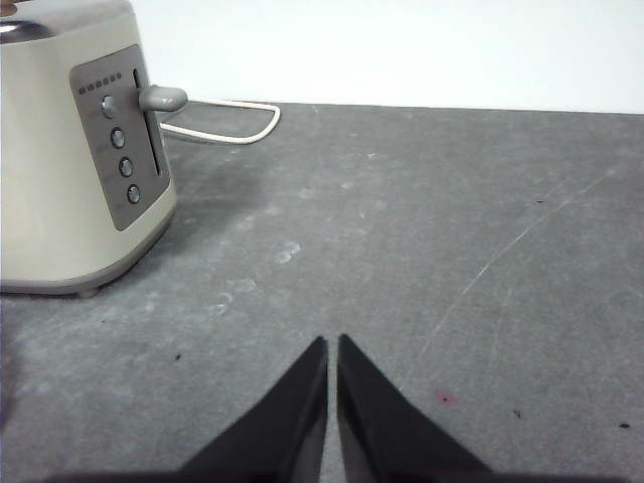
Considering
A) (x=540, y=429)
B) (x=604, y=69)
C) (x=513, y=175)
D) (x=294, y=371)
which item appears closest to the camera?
(x=294, y=371)

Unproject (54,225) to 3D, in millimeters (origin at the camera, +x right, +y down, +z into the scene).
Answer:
(-172, -9, 286)

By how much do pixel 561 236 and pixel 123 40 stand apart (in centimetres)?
36.9

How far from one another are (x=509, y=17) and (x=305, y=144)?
13.02 inches

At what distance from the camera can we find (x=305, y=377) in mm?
96

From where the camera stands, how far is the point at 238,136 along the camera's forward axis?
60.5cm

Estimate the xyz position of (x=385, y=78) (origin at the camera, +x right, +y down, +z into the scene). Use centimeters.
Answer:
(8.5, -24.5, 69.0)

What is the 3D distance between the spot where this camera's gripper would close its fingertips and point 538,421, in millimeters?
172

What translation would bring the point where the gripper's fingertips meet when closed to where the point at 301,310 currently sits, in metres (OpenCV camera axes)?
(-0.021, 0.019, 0.190)

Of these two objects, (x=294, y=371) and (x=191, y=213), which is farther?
(x=191, y=213)

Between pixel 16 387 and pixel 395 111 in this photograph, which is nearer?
pixel 16 387

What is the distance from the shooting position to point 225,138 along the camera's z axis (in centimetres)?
58.1

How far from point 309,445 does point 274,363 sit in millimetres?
191

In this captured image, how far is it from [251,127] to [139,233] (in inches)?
13.17

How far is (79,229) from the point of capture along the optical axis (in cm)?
29.5

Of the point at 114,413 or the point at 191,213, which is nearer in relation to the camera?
the point at 114,413

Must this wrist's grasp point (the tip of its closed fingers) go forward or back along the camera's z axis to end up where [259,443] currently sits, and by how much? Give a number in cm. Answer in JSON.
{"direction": "back", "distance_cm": 5.0}

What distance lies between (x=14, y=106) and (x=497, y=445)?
0.31m

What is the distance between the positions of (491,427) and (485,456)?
0.059 ft

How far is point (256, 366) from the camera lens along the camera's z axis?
10.70 inches

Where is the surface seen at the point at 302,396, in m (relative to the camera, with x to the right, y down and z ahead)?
(-0.005, 0.030, 0.088)

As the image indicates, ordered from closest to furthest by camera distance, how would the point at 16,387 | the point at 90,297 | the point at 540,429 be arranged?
the point at 540,429
the point at 16,387
the point at 90,297

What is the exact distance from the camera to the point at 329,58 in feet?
2.26

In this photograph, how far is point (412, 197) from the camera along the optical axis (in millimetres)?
453

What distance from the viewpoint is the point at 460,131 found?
0.61m

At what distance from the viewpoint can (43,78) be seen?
0.25m

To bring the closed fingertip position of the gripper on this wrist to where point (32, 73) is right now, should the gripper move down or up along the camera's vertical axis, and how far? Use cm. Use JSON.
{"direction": "up", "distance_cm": 11.9}
